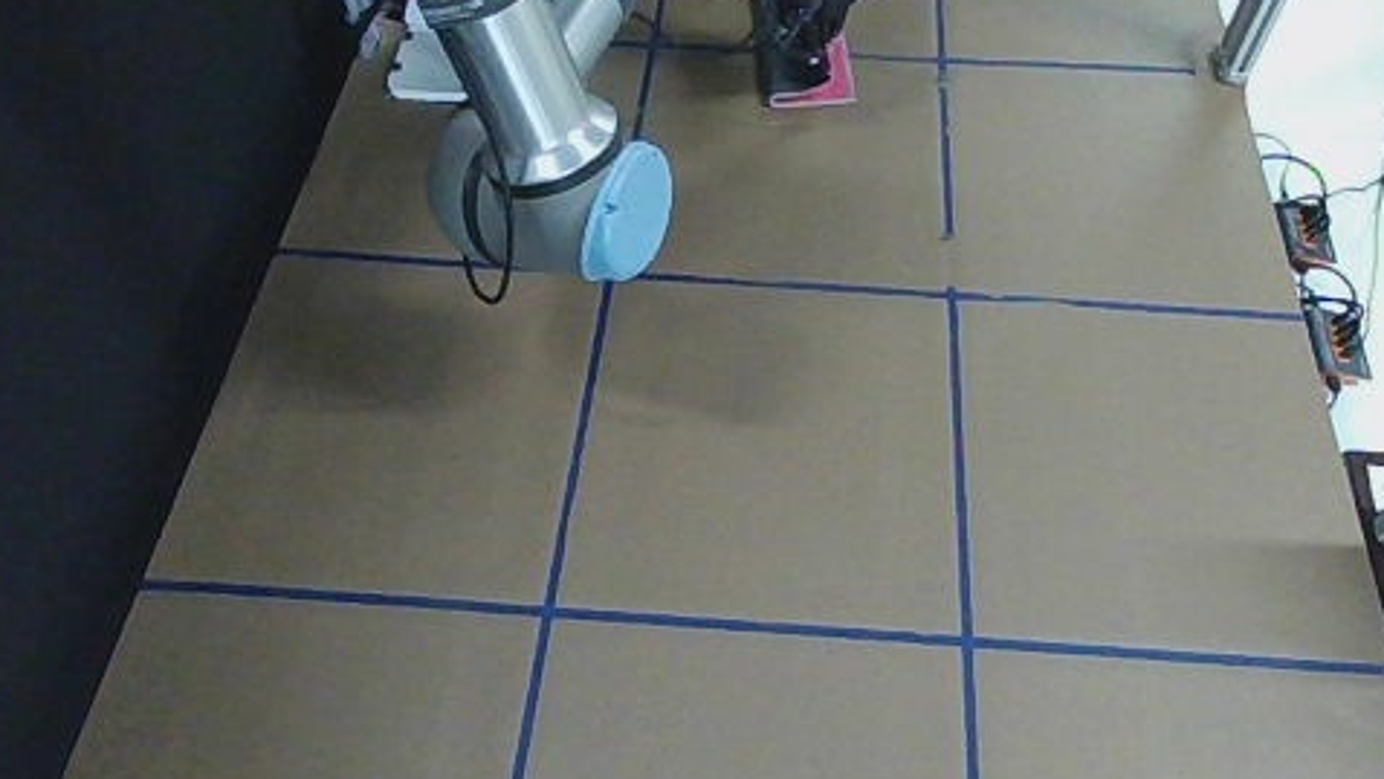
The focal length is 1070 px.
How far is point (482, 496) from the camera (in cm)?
108.8
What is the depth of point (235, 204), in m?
1.36
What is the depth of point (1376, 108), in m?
1.56
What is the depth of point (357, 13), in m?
1.43
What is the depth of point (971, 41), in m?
1.48
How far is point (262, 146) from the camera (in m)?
1.42
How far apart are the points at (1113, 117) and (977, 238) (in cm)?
28.9
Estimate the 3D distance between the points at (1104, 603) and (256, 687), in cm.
79.8
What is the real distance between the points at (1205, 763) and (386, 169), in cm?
111.0
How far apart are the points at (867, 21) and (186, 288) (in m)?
0.94
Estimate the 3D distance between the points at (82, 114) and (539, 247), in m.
0.49
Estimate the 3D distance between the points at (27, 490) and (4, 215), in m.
0.26
